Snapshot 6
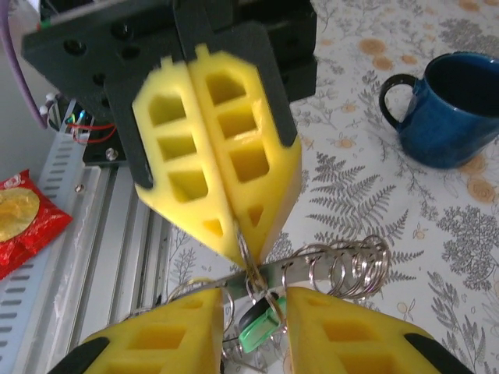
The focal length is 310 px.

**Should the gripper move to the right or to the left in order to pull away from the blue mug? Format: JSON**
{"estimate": "left"}

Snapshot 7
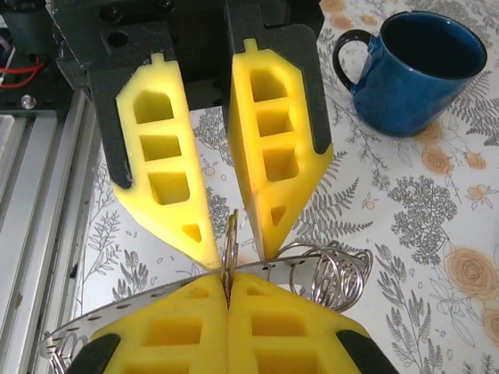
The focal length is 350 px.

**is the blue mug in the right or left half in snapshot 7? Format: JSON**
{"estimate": "right"}

